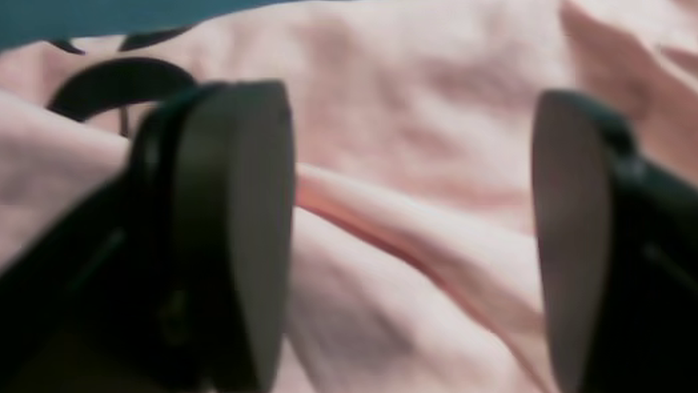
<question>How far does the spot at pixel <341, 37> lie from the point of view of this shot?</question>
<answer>205 mm</answer>
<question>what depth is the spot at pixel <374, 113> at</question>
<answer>203 mm</answer>
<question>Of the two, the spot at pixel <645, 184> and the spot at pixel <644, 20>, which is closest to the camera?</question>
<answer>the spot at pixel <645, 184></answer>
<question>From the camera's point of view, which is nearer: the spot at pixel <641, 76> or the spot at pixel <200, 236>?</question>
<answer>the spot at pixel <200, 236></answer>
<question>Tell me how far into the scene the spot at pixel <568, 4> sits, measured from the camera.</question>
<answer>192 mm</answer>
